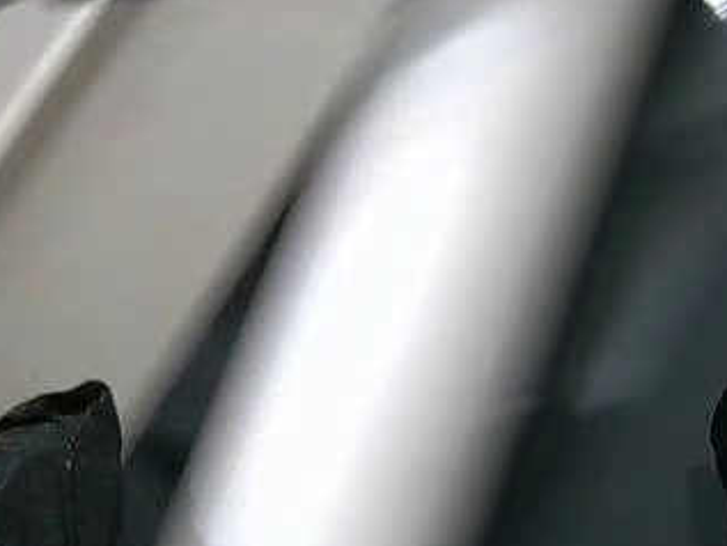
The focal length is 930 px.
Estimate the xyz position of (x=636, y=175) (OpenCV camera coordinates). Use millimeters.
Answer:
(39, -14, 133)

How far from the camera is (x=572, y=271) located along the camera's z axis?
12.9 cm

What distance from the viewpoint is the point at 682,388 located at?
0.381 ft

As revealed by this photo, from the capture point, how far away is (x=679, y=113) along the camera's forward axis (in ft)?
0.448

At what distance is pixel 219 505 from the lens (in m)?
0.106

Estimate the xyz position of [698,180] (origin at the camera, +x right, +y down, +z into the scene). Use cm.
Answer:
(4.7, -1.3, 13.1)

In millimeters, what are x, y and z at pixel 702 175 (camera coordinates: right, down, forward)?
(48, -14, 131)

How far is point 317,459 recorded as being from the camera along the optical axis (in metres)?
0.107

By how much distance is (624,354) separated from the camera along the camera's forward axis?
0.396 feet

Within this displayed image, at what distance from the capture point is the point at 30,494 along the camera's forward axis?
0.252ft

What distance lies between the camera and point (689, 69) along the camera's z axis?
139mm

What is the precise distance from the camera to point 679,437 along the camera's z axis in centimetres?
11.3
